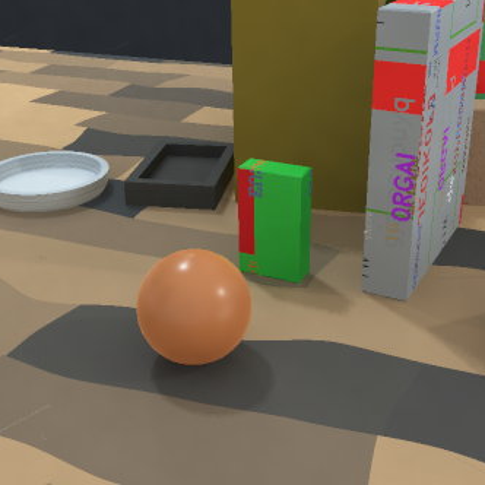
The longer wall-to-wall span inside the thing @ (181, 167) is 2.4 inches.
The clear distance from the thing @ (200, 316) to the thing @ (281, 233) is 1.8 inches.
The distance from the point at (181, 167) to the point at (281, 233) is 5.8 inches.
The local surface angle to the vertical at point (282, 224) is 0 deg.
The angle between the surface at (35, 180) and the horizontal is 0 deg.
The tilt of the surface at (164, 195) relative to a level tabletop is 90 deg.
